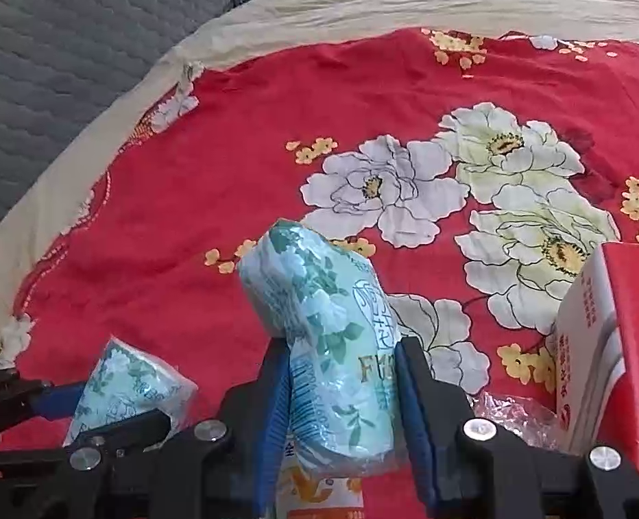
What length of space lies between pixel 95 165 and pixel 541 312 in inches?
24.82

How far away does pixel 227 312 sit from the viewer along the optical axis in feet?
1.091

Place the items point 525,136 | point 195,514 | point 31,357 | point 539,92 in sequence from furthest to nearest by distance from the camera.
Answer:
1. point 539,92
2. point 525,136
3. point 31,357
4. point 195,514

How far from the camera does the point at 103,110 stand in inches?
30.20

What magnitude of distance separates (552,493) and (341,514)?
0.162 meters

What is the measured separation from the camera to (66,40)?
2.156ft

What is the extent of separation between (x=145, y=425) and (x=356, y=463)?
0.418 feet

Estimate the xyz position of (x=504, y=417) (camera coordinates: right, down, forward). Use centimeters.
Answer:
(9.7, 8.5, 19.6)

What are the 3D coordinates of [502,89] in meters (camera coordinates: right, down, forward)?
(0.225, -0.210, 0.455)

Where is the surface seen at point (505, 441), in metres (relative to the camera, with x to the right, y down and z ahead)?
(0.035, 0.035, 0.070)

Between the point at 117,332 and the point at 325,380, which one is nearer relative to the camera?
the point at 325,380

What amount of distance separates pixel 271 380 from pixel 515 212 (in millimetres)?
301

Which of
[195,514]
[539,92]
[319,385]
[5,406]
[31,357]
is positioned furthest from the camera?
[539,92]

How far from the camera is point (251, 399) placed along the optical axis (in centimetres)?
9.3

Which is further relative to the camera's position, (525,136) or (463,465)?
(525,136)

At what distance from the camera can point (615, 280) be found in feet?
0.581

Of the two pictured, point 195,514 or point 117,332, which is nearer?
point 195,514

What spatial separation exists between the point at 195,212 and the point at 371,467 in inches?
14.67

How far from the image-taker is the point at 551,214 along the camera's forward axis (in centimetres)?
31.9

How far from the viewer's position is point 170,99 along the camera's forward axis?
2.130 feet

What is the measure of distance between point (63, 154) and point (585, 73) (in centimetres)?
86.3

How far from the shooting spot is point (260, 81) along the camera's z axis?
1.954 ft

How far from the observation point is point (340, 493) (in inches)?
7.78
